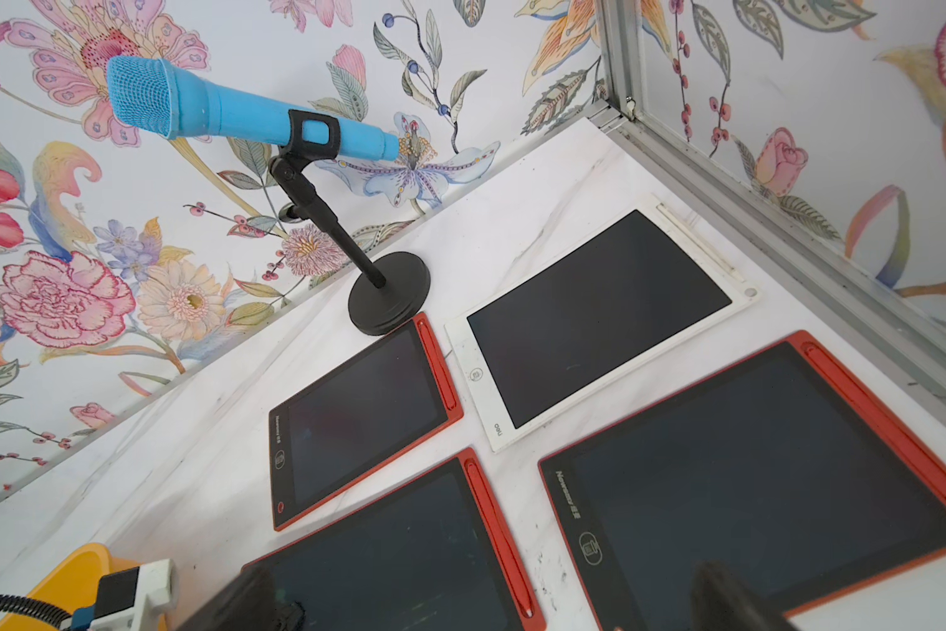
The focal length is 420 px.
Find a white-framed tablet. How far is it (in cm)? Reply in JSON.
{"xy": [638, 287], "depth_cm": 39.1}
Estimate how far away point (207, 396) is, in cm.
58.0
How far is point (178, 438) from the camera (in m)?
0.561
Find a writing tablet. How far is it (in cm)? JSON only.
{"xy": [410, 585], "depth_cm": 34.1}
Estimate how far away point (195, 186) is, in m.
0.493
